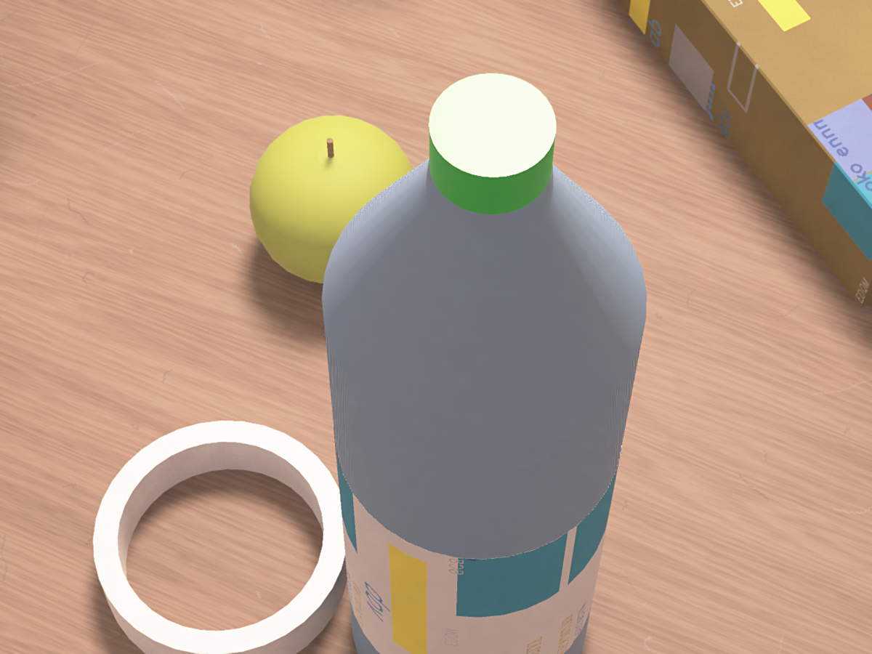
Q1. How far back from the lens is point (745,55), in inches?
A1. 31.2 in

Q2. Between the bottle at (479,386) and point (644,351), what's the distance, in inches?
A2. 11.7 in

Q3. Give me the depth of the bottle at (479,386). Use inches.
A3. 19.7 in

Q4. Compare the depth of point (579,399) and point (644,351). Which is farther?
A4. Point (644,351)

